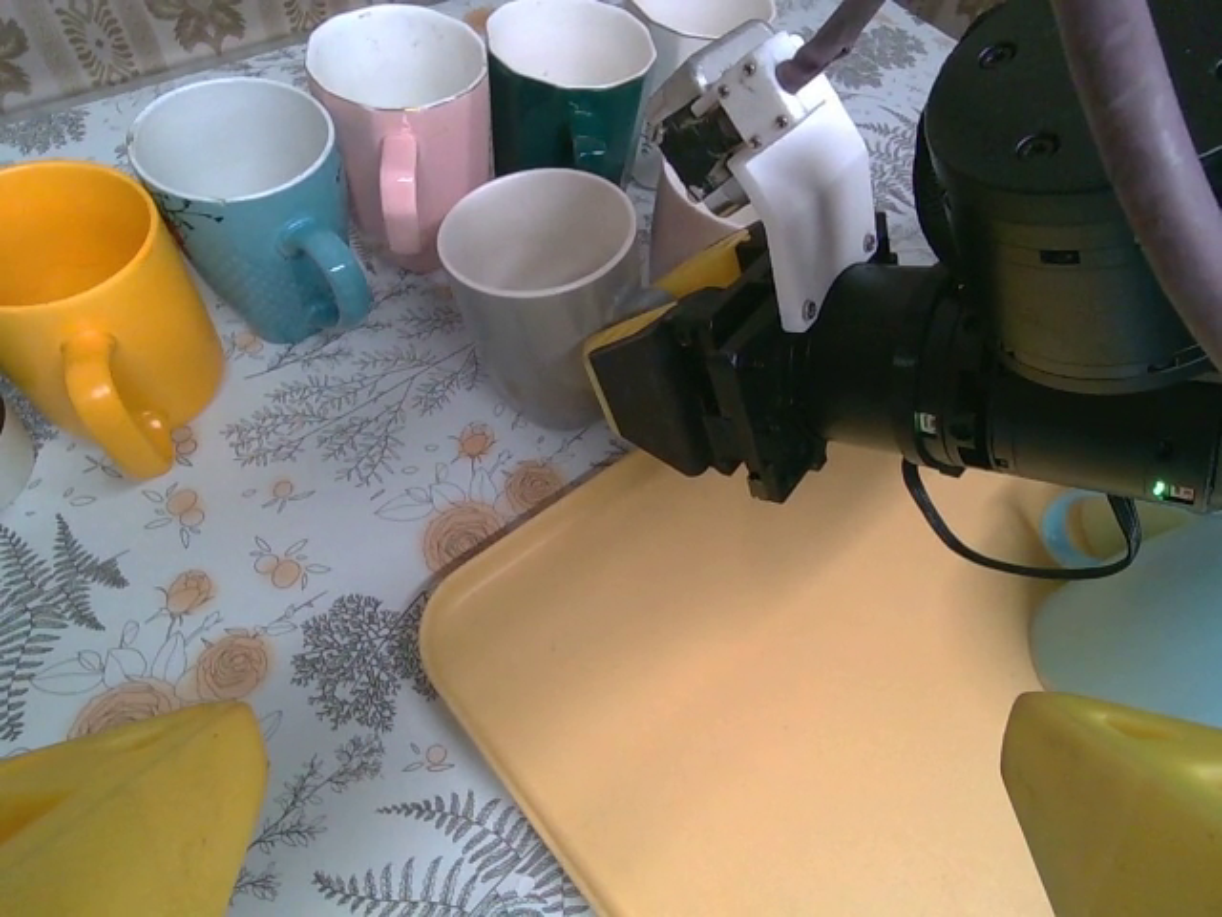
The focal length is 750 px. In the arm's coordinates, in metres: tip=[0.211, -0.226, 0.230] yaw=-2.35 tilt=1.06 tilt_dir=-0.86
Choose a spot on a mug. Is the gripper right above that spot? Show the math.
Mug: at (235, 153)
Where the gripper would land: (552, 884)
Gap right in the picture ~ -0.161 m
Gap up in the picture ~ 0.284 m
Picture right, in the arm's axes = (cos(yaw), sin(yaw)) = (cos(-2.35), sin(-2.35)) = (-0.703, -0.711)
Picture up, in the arm's axes = (-sin(yaw), cos(yaw)) = (0.711, -0.703)
Move = gap right * picture right + gap up * picture up = -0.161 * (-0.703, -0.711) + 0.284 * (0.711, -0.703) = (0.315, -0.085) m
New position = tip + move = (0.211, -0.226) + (0.315, -0.085) = (0.526, -0.311) m
Distance to move = sqrt(0.315**2 + (-0.085)**2) = 0.326 m
Lined up (within 0.02 m)? 0.326 >= 0.02, so no
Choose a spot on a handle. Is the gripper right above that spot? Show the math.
Handle: at (138, 444)
Where the gripper would land: (552, 884)
Gap right in the picture ~ -0.165 m
Gap up in the picture ~ 0.140 m
Picture right, in the arm's axes = (cos(yaw), sin(yaw)) = (cos(-2.35), sin(-2.35)) = (-0.703, -0.711)
Picture up, in the arm's axes = (-sin(yaw), cos(yaw)) = (0.711, -0.703)
Move = gap right * picture right + gap up * picture up = -0.165 * (-0.703, -0.711) + 0.140 * (0.711, -0.703) = (0.216, 0.019) m
New position = tip + move = (0.211, -0.226) + (0.216, 0.019) = (0.427, -0.207) m
Distance to move = sqrt(0.216**2 + 0.019**2) = 0.217 m
Lined up (within 0.02 m)? 0.217 >= 0.02, so no
